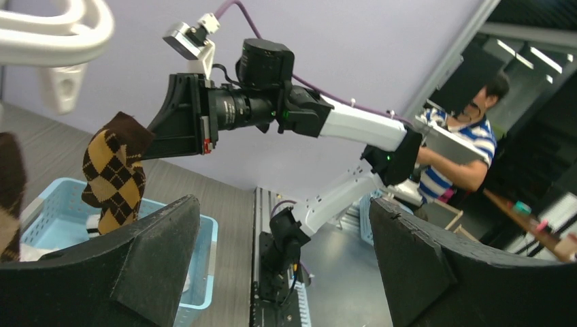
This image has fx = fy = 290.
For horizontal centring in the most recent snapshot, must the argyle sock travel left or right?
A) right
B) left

A)

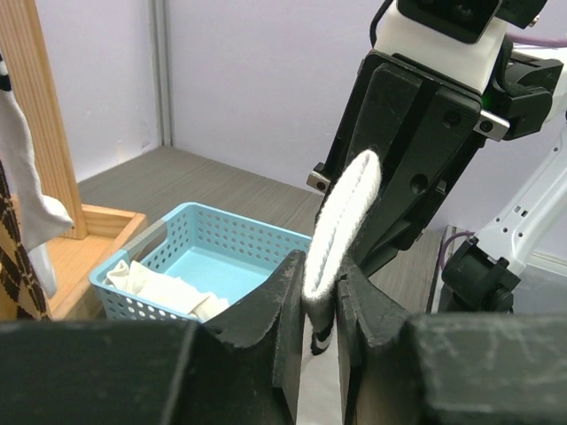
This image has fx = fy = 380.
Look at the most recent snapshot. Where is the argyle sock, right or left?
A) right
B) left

B)

